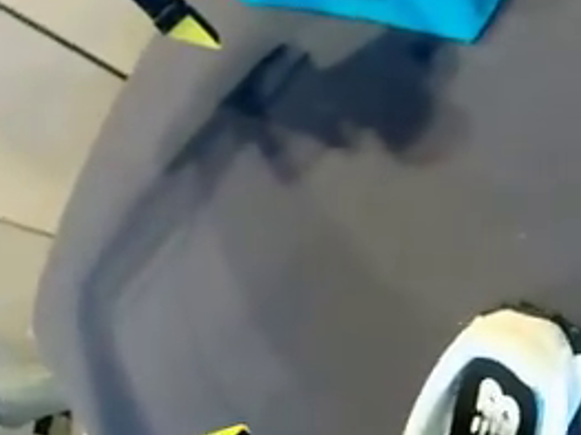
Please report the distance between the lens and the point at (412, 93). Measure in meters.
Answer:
The point at (412, 93) sits about 0.409 m away.
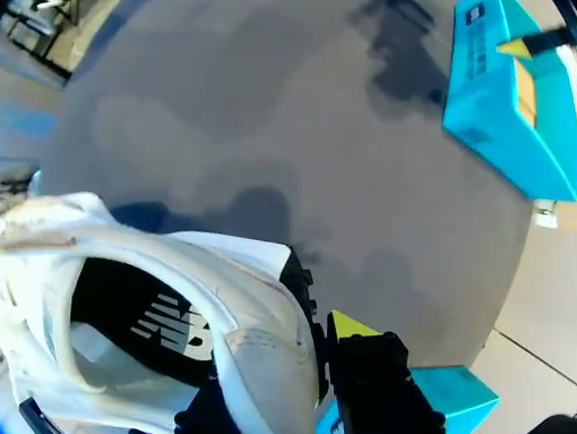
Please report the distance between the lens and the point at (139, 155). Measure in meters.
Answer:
The point at (139, 155) sits about 0.268 m away.
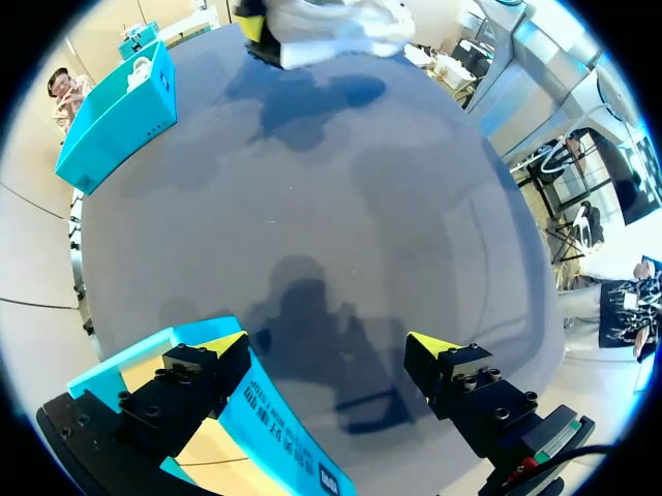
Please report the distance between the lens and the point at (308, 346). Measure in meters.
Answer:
The point at (308, 346) sits about 0.264 m away.
